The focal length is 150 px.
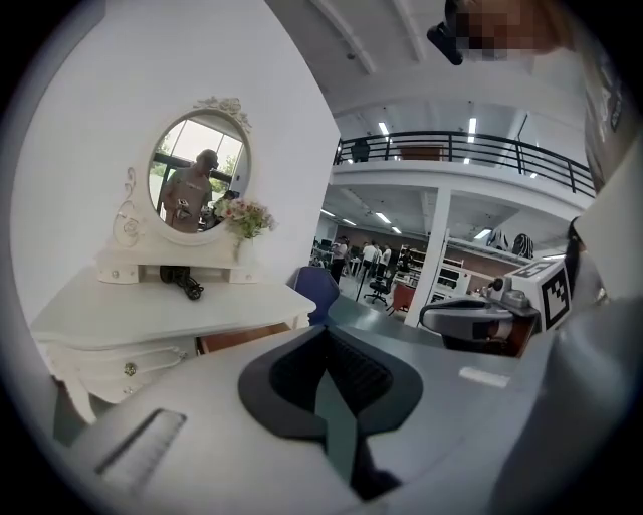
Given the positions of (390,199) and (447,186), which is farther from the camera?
(390,199)

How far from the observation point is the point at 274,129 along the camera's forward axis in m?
0.683

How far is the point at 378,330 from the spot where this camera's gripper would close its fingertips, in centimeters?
231.3

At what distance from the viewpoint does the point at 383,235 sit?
5701 mm

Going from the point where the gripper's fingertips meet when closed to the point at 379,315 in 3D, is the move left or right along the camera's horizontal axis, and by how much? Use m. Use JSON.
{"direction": "right", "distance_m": 1.011}

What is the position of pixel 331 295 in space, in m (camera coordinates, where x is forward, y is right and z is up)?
(1.230, 0.063, -0.331)

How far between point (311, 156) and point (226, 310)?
1.082m

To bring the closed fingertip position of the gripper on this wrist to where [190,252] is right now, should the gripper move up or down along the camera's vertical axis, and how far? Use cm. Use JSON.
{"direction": "up", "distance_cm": 6.4}

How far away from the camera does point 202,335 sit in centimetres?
31.7

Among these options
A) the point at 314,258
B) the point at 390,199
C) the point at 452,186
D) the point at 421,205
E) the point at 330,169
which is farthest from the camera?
the point at 314,258

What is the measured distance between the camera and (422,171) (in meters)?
2.221

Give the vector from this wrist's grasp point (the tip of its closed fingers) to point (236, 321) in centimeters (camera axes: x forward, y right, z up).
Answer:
(29.1, -27.1, -14.7)

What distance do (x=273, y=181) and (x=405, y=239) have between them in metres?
5.678

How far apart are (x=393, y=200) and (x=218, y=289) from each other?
4.445 meters

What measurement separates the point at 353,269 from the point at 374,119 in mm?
4957

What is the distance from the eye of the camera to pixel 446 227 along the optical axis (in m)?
2.046

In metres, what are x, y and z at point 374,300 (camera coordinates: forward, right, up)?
(3.933, 1.387, -1.228)

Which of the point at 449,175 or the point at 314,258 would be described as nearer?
the point at 449,175

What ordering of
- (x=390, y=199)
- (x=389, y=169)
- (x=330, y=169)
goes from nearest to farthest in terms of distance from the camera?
(x=330, y=169) < (x=389, y=169) < (x=390, y=199)

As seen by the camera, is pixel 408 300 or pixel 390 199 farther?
pixel 390 199

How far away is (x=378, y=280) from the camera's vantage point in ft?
14.208

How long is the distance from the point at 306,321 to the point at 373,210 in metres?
5.012

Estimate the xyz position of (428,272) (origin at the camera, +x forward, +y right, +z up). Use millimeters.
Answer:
(2178, 1713, -273)

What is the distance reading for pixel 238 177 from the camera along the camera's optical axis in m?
0.651

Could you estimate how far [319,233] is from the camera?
17.144 ft

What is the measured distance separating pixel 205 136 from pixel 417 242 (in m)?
6.119

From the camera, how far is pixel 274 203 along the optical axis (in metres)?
0.853
